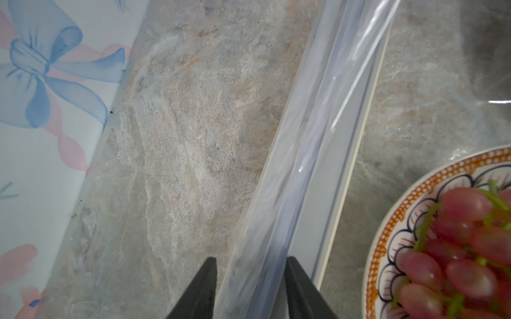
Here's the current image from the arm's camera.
How far are the fingers' ends from the plate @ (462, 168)? In meters, please. Just the number.
0.140

